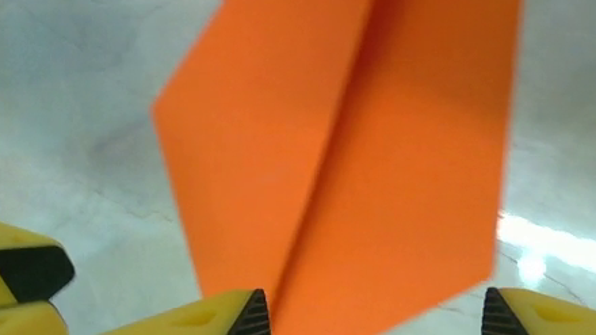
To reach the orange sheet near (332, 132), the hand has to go left.
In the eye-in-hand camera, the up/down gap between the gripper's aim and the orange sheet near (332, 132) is 1 millimetre up.
